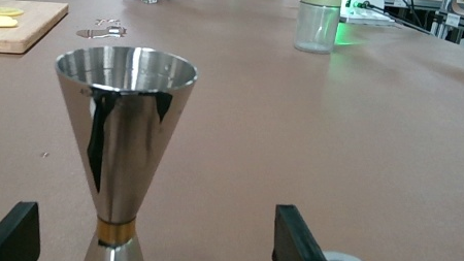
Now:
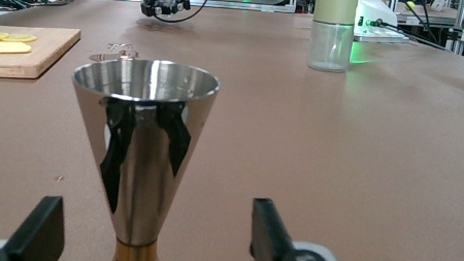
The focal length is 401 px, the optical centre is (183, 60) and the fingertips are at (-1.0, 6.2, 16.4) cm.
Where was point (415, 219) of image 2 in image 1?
[387, 199]
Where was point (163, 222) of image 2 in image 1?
[141, 202]
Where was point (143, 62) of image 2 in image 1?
[125, 49]
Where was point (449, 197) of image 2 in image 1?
[419, 178]
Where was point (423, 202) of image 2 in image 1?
[395, 183]
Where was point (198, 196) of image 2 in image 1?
[180, 174]
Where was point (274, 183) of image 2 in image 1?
[256, 163]
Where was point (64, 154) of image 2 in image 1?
[50, 130]
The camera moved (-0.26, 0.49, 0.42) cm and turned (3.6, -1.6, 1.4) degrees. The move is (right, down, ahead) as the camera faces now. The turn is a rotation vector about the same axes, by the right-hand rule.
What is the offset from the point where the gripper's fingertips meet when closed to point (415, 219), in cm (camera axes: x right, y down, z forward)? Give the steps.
In image 1: (387, 199)
Lens distortion: small
With the camera's turn undone = (387, 199) rotated by (-3.6, 1.6, -1.4) degrees = (410, 225)
Shift in y = 225 - 219 = 6 px, too small to triangulate
Depth by eye ≈ 26.3 cm
Right of the camera ≈ 15.4 cm
Down from the camera ≈ 10.6 cm
Offset = (right, down, depth) - fingertips = (15.4, 10.6, 26.3) - (-1.0, 6.2, 16.4) = (16.4, 4.4, 9.9) cm
Would the fingertips close on that exact spot? no
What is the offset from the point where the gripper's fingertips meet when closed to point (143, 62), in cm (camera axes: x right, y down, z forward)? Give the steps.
In image 1: (125, 49)
Lens distortion: small
With the camera's turn undone = (125, 49) rotated by (-3.6, 1.6, -1.4) degrees = (136, 75)
Shift in y = 75 - 62 = 13 px
Pixels from centre = 75 - 60 = 15 px
Depth = (focal length · move down - pixels from centre · move ahead) / shift = (401 · 0.49 - 15 · 0.42) / 13 = (196.49 - 6.3) / 13 = 190.19 / 13 = 14.6 cm
Right of the camera = (x - centre x) · depth / focal length = (143 - 183) · 14.6 / 401 = -1.5 cm
Down from the camera = (y - centre y) · depth / focal length = (62 - 60) · 14.6 / 401 = 0.1 cm
Offset = (right, down, depth) - fingertips = (-1.5, 0.1, 14.6) - (-1.0, 6.2, 16.4) = (-0.5, -6.1, -1.8) cm
Would the fingertips close on that exact spot? no
